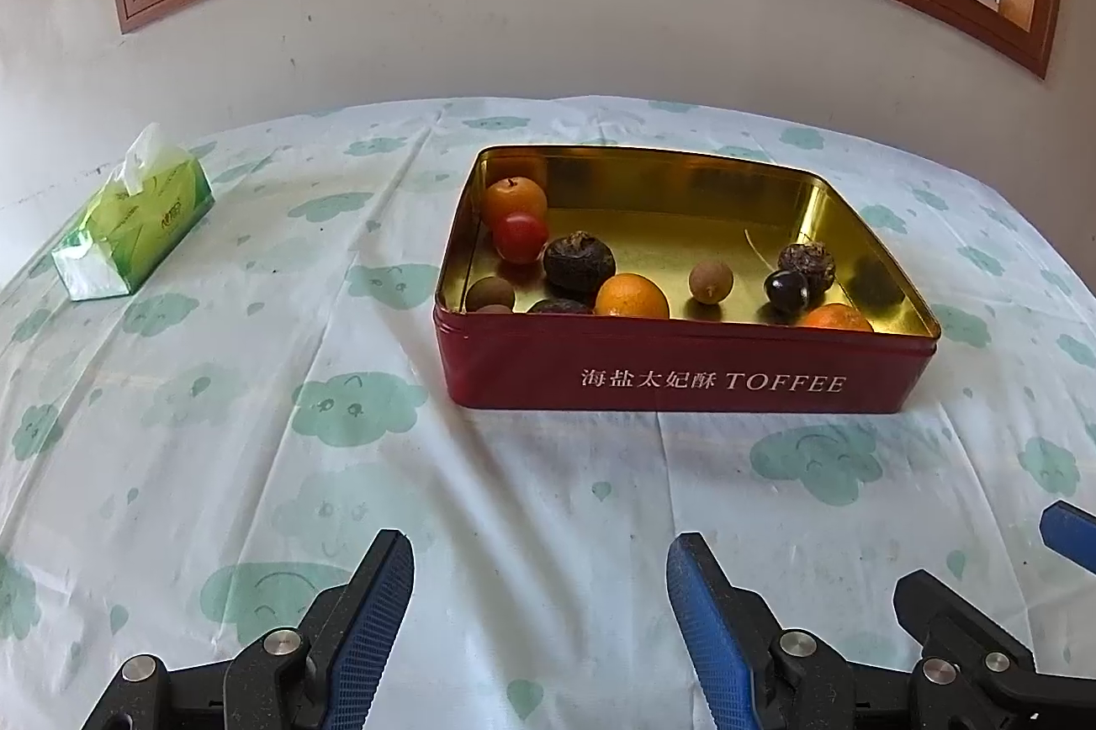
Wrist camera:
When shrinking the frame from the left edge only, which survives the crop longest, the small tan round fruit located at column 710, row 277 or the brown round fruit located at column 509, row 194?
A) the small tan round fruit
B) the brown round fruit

A

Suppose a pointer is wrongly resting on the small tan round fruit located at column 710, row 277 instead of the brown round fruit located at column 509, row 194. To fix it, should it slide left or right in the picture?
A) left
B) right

A

